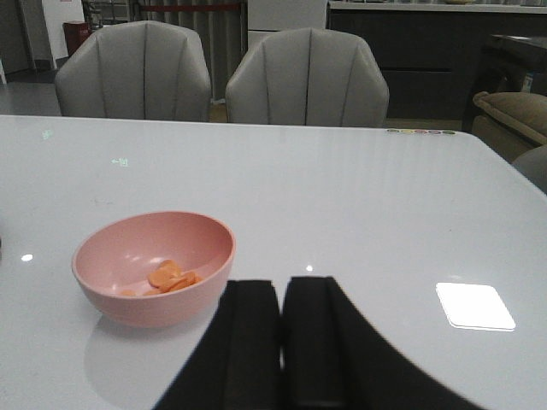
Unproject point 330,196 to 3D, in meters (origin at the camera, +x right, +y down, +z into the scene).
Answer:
(0.085, 0.002, 0.599)

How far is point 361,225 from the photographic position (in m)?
0.53

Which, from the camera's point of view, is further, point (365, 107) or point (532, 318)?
point (365, 107)

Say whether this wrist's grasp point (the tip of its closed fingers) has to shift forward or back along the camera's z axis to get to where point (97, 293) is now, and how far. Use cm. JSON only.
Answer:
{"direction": "forward", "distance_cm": 19.8}

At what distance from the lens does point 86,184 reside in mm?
622

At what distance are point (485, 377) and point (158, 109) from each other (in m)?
1.25

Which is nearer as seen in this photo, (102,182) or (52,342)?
(52,342)

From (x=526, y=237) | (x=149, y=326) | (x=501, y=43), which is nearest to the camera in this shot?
(x=149, y=326)

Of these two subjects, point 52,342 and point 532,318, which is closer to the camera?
point 52,342

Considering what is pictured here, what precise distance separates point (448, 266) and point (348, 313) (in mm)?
402

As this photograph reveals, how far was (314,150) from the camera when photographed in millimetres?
772

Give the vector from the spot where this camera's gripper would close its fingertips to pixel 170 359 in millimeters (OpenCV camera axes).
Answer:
(-81, 96, 215)

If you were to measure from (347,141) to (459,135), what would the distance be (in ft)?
0.79

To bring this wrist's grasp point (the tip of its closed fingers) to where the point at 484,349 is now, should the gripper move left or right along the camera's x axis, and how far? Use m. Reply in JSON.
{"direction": "right", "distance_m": 0.172}

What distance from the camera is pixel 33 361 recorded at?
12.84 inches

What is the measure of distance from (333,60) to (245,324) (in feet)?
4.16

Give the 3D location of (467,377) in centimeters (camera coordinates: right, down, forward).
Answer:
(14.9, 13.8, 32.2)

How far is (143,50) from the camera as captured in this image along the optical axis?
1362 mm

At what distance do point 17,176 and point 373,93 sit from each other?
90.7cm

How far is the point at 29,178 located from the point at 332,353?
67.1cm

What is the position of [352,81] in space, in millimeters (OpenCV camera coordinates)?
(241, -335, 1242)

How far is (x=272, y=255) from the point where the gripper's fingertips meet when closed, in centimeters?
34.6

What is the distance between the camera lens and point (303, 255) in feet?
1.52

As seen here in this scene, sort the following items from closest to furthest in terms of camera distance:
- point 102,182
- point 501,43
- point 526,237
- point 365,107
1. point 526,237
2. point 102,182
3. point 365,107
4. point 501,43

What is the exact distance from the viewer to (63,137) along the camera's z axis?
807 millimetres

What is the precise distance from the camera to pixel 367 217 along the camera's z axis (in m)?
0.55

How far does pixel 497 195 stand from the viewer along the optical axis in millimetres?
618
